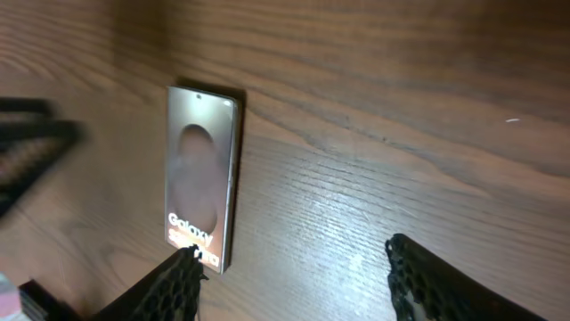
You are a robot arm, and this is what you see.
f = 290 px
- Range to the point at column 207, row 275?
- Around 29.1 centimetres.
- how far away is the point at column 254, row 284 from the camera in this shot
- 26.2 centimetres or so.
- Depth estimate for the point at column 112, row 206, please.
- About 34.6 centimetres.
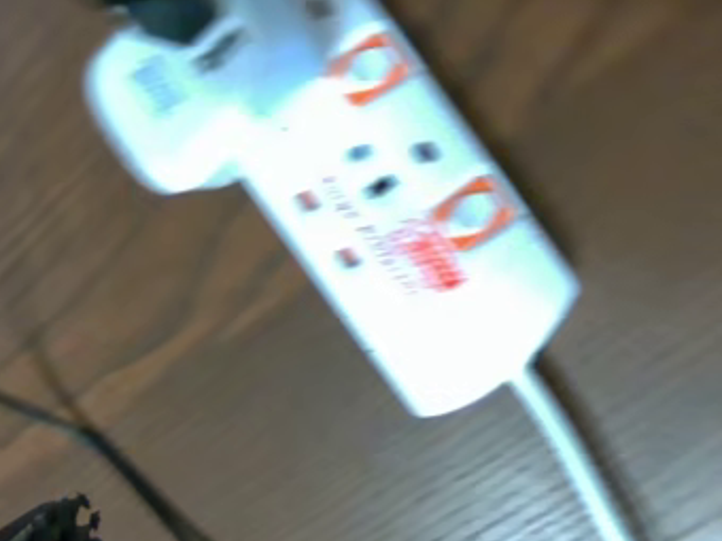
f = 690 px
- Range to the point at column 487, row 230?
- Around 20.7 centimetres.
- how far away is the point at column 463, row 459 from the camera in this shot
- 24.4 centimetres or so.
- Depth estimate for the point at column 606, row 200, please.
- About 21.6 centimetres.
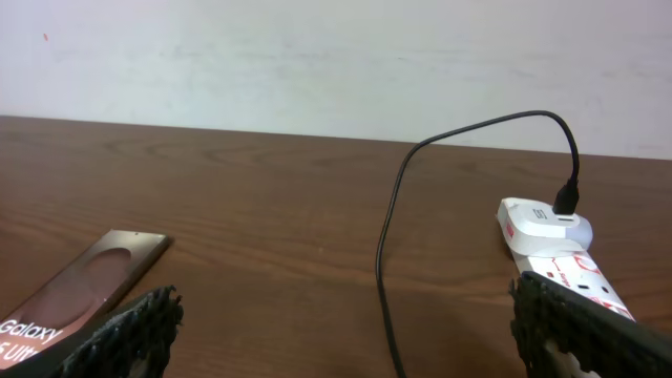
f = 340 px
- Range to the point at column 442, row 134?
- Around 58.1 centimetres.
- how far away is the point at column 463, row 267 from the camera in this shot
- 34.2 centimetres or so.
- Depth estimate for the point at column 234, row 83, please.
- About 61.3 centimetres.
